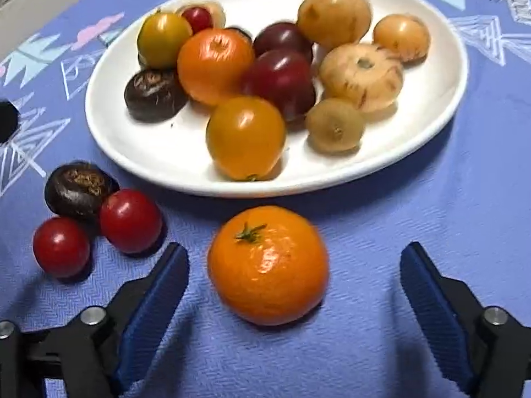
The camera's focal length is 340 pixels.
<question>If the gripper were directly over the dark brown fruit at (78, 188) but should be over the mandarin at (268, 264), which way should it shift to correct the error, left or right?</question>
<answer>right</answer>
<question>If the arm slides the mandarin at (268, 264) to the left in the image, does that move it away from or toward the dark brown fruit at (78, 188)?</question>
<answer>toward</answer>
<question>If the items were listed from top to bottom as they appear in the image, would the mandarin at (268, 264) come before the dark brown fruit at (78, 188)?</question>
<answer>no</answer>
